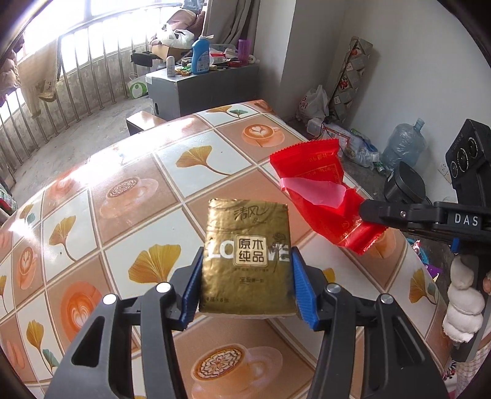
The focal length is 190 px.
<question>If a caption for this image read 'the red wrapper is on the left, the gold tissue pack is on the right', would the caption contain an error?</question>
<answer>Yes</answer>
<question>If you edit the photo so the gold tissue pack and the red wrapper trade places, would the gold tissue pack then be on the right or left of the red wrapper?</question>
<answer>Right</answer>
